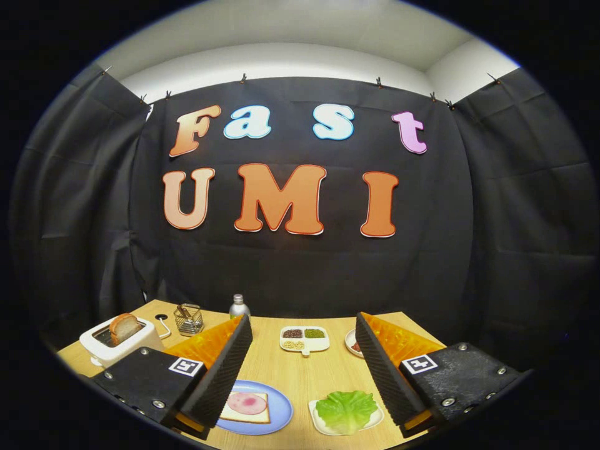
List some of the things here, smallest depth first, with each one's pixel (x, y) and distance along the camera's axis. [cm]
1. silver bottle: [238, 308], 52.8 cm
2. white divided tray: [311, 345], 54.5 cm
3. orange letter: [301, 191], 79.0 cm
4. orange letter: [379, 224], 80.1 cm
5. orange letter: [189, 124], 80.6 cm
6. orange letter: [172, 180], 83.2 cm

